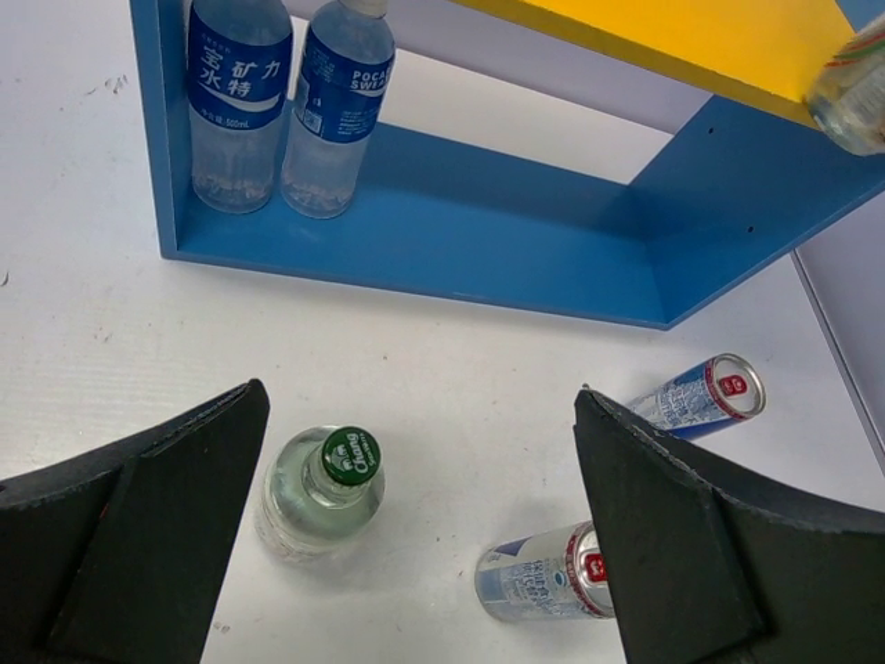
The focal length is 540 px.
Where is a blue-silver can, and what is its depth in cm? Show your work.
Pixel: (716, 394)
Opposite edges: (683, 373), (712, 431)
Apparent size = √((712 − 683)² + (431 − 373)²) = 65 px
True size ≈ 4.9 cm
Depth = focal length × true size / apparent size = 540 × 4.9 / 65 = 40.7 cm
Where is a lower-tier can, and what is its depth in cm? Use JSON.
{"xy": [542, 577], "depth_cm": 32.0}
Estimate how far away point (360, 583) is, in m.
0.374
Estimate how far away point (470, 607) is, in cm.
39.4
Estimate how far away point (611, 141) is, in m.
0.728
